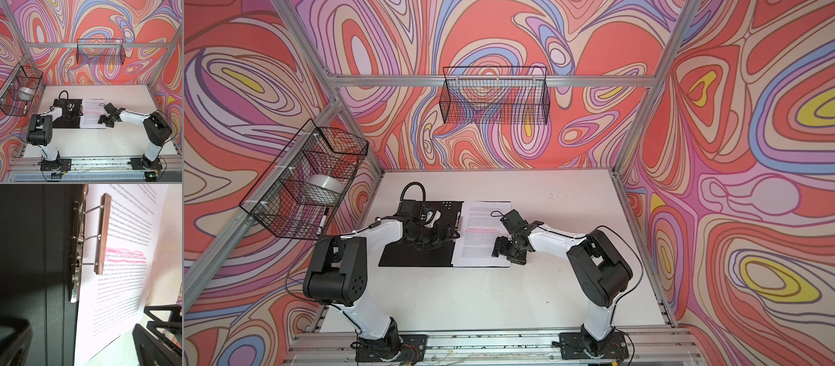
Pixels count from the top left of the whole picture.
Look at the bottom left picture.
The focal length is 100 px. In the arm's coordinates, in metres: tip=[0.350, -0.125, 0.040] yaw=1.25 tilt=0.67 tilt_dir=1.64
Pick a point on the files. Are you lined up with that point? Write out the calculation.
Files: pixel (123, 286)
Going straight down, the gripper lands at: (63, 315)
Error right in the image ≈ 0.124 m
Error up in the image ≈ 0.007 m
Image right, in the arm's axes = (cos(yaw), sin(yaw)) = (cos(1.25), sin(1.25)) = (0.315, 0.949)
Image up, in the arm's axes = (-sin(yaw), cos(yaw)) = (-0.949, 0.315)
Move = error right × image right + error up × image up = 0.124 × (0.315, 0.949) + 0.007 × (-0.949, 0.315) = (0.032, 0.120) m
New position = tip + move = (0.350, -0.125) + (0.032, 0.120) = (0.382, -0.005) m
Length of the move = √(0.032² + 0.120²) = 0.124 m
Lined up (within 0.02 m)? 0.124 ≥ 0.02, so no
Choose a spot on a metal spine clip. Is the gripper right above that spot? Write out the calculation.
Metal spine clip: pixel (102, 234)
Going straight down, the gripper lands at: (63, 315)
Error right in the image ≈ 0.033 m
Error up in the image ≈ 0.084 m
Image right, in the arm's axes = (cos(yaw), sin(yaw)) = (cos(1.25), sin(1.25)) = (0.315, 0.949)
Image up, in the arm's axes = (-sin(yaw), cos(yaw)) = (-0.949, 0.315)
Move = error right × image right + error up × image up = 0.033 × (0.315, 0.949) + 0.084 × (-0.949, 0.315) = (-0.069, 0.058) m
New position = tip + move = (0.350, -0.125) + (-0.069, 0.058) = (0.281, -0.067) m
Length of the move = √((-0.069)² + 0.058²) = 0.090 m
Lined up (within 0.02 m)? 0.090 ≥ 0.02, so no
